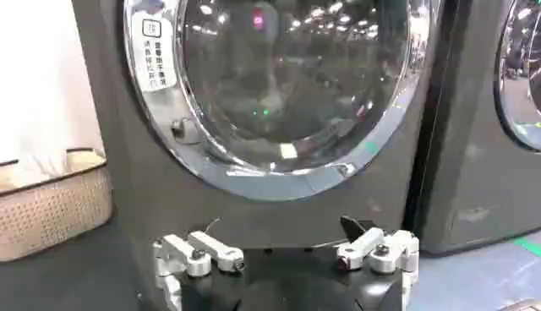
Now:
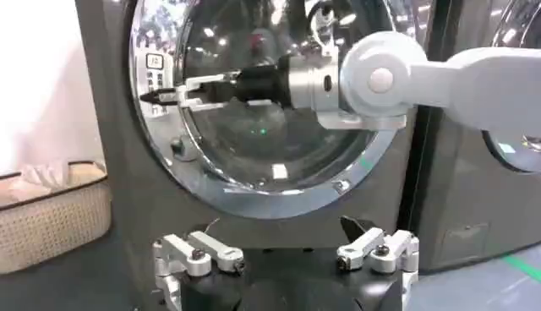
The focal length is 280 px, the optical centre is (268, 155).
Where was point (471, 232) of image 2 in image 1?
[481, 215]
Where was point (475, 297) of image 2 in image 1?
[486, 279]
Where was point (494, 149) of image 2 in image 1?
[508, 128]
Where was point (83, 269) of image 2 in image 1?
[85, 256]
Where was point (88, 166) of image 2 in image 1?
[87, 153]
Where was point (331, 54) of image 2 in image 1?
moved
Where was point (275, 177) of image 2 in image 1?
[282, 156]
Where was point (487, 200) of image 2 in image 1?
[498, 181]
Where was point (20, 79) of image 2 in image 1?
[14, 64]
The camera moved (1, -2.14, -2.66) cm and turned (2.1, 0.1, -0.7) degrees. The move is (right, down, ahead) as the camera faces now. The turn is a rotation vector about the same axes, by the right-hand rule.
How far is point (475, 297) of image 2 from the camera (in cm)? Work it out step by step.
Match in image 1: (486, 279)
Lens distortion: small
With the camera's turn undone = (486, 279) rotated by (-2.1, -0.1, 0.7) degrees = (487, 294)
Parallax in x = 487 - 475 = 12 px
Pixels from centre = 487 - 268 = 219 px
Depth = (focal length * move right - pixels from centre * move ahead) / parallax = (280 * 1 - 219 * (-2.66)) / 12 = (280 - (-582.54)) / 12 = 862.54 / 12 = 71.9 cm
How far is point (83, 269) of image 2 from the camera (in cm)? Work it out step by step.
Match in image 1: (85, 256)
Lens distortion: small
With the camera's turn undone = (85, 256) rotated by (-2.1, -0.1, 0.7) degrees = (80, 266)
Parallax in x = 80 - 83 = -3 px, too small to triangulate
Estimated depth ~ 87.1 cm
